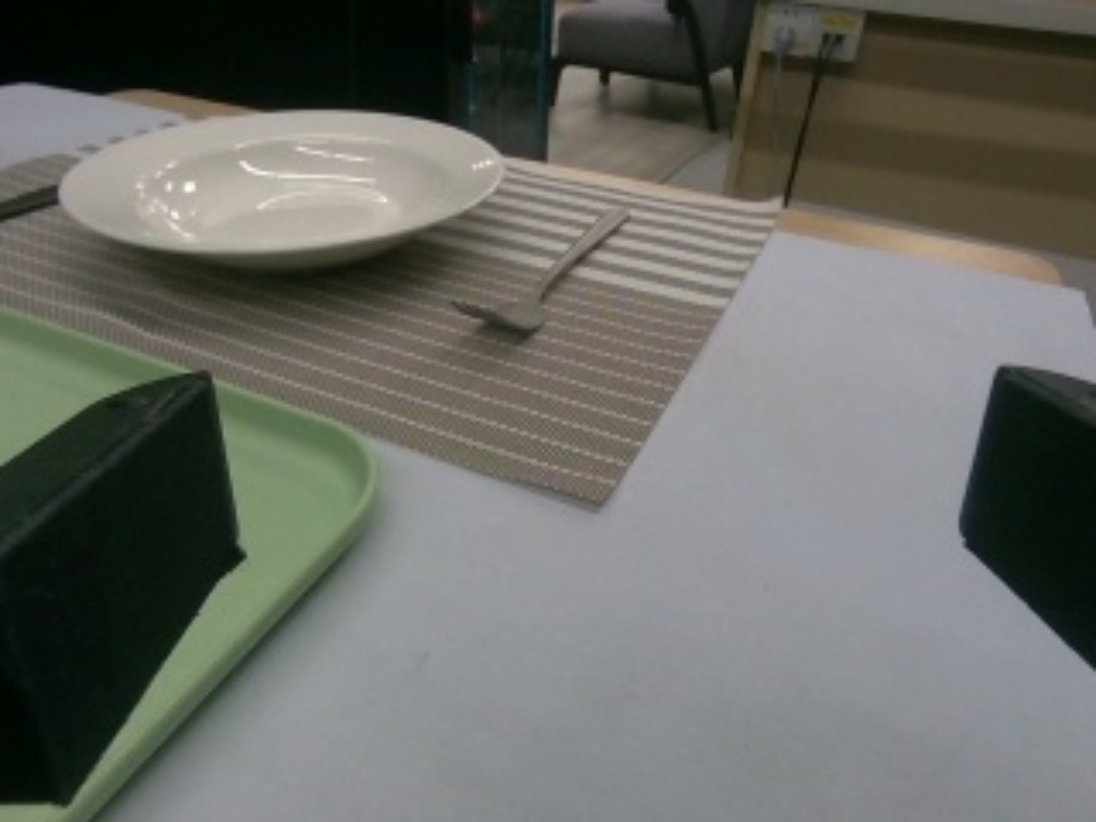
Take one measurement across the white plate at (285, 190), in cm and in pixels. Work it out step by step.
Physical size ≈ 19.8 cm
Edges: (59, 190), (491, 190)
Size in pixels = 491 − 59 = 432 px
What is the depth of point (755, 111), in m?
1.443
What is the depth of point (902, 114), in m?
1.355
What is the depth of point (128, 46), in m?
1.185
